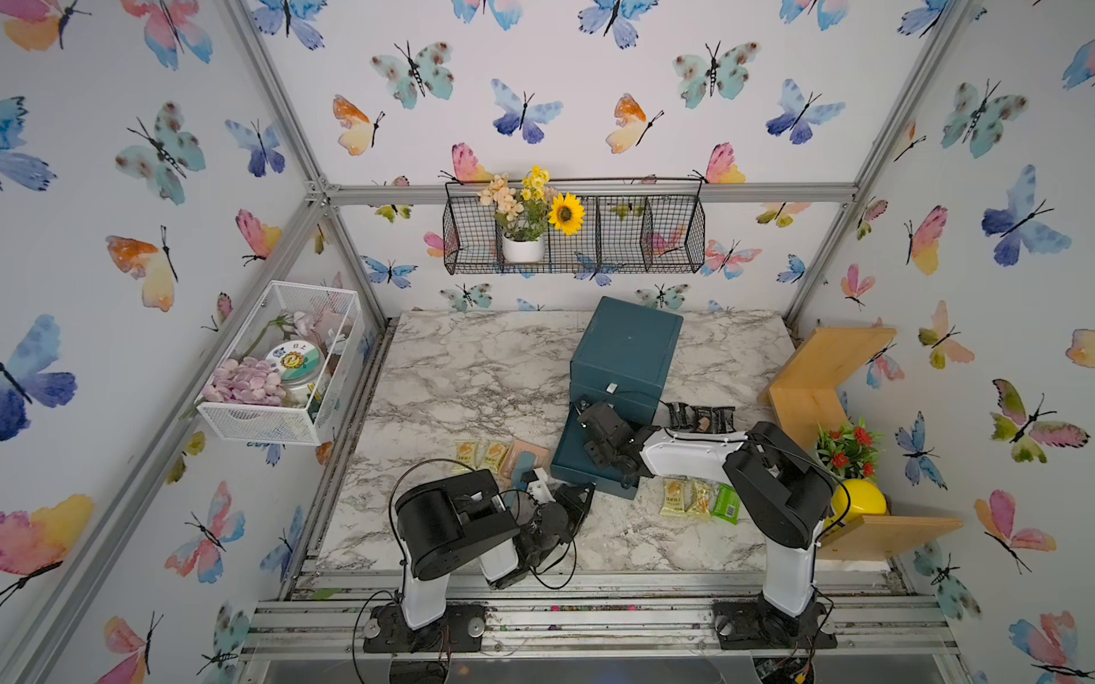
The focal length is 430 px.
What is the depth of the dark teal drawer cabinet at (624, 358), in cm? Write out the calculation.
Actual span ≈ 19.3 cm
Opposite edges: (578, 343), (671, 373)
Span in the image = √((671 - 578)² + (373 - 343)²) = 98 px
Distance = focal length · actual span / span in the image = 430 · 19.3 / 98 = 84.7 cm
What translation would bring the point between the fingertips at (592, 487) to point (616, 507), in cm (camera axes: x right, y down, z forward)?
4.9, 4.5, 0.6
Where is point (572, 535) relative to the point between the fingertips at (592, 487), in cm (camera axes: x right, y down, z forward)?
-4.2, 7.4, -6.6
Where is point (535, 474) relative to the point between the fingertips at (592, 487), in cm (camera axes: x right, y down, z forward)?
-11.7, -3.3, -2.8
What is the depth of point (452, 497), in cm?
51.7
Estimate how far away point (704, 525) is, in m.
0.87
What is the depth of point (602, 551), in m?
0.84
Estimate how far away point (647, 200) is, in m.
0.94
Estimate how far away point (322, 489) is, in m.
0.97
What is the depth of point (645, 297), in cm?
122.3
